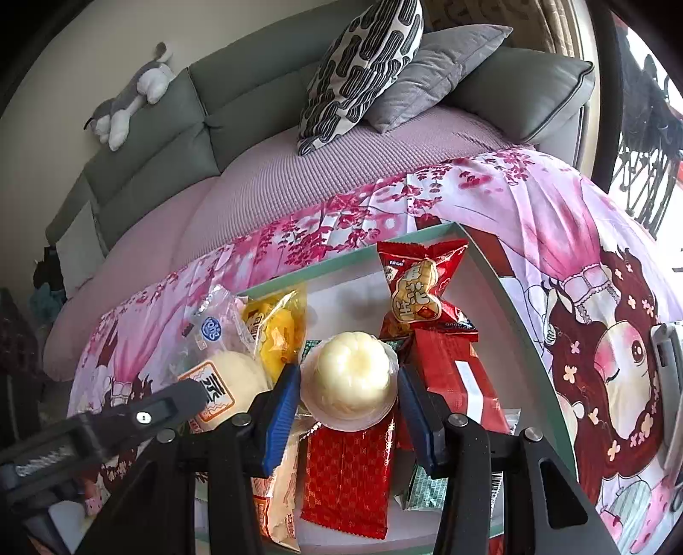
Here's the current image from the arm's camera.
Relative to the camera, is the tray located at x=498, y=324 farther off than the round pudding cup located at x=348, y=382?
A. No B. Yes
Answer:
B.
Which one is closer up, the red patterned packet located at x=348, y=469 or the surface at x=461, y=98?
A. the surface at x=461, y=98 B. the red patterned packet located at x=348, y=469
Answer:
B.
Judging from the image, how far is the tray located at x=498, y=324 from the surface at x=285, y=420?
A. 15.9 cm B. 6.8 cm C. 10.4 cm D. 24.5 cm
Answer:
A.
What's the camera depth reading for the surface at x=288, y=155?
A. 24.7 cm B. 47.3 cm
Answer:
B.
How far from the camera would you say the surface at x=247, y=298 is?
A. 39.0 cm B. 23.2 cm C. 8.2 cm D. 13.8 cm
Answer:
B.
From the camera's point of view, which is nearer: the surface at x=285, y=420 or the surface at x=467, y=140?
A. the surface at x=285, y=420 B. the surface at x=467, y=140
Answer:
A.
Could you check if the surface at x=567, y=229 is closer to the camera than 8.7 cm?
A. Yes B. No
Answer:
B.
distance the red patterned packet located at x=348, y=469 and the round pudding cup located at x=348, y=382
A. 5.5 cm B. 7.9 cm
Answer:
B.
